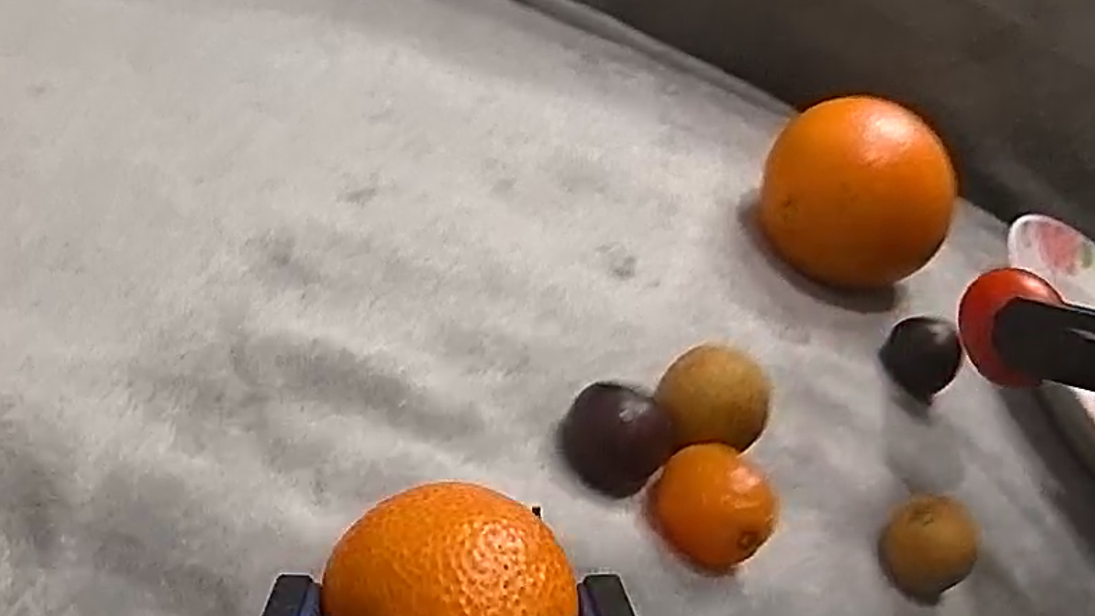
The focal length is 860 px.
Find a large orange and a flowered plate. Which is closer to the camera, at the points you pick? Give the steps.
Large orange: pixel (446, 594), depth: about 10.4 cm
Flowered plate: pixel (1049, 248), depth: about 31.7 cm
Compare the depths: 10.4 < 31.7
Closer to the camera: large orange
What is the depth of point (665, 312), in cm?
23.4
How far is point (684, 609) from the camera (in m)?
0.168
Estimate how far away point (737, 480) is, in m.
0.174
